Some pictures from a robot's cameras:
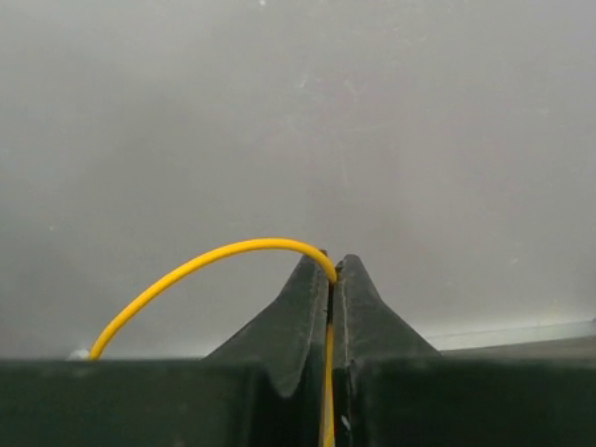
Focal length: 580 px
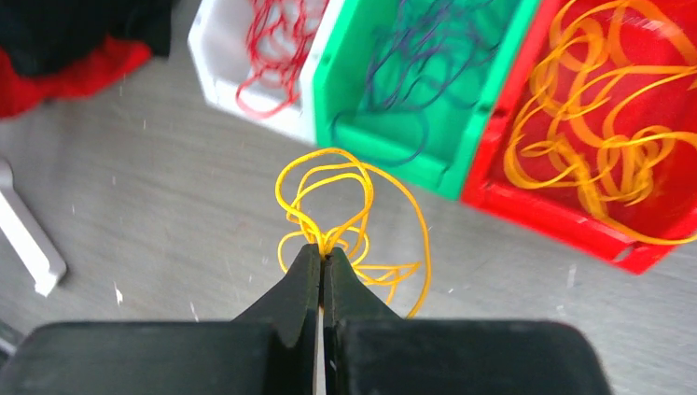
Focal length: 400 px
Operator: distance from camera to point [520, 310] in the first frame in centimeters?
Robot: Seen from the camera, point [520, 310] in the first frame lies at a depth of 72.8 centimeters.
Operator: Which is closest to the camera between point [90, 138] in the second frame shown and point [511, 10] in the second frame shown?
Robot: Point [90, 138] in the second frame shown and point [511, 10] in the second frame shown differ in depth, and the closer of them is point [511, 10] in the second frame shown.
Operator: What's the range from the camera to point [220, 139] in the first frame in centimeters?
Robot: Seen from the camera, point [220, 139] in the first frame lies at a depth of 55.7 centimeters.
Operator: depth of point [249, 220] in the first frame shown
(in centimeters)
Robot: From the lens, point [249, 220] in the first frame shown is about 62.4 centimeters away.
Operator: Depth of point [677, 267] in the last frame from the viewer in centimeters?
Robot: The estimated depth of point [677, 267] in the last frame from the camera is 28.1 centimeters.
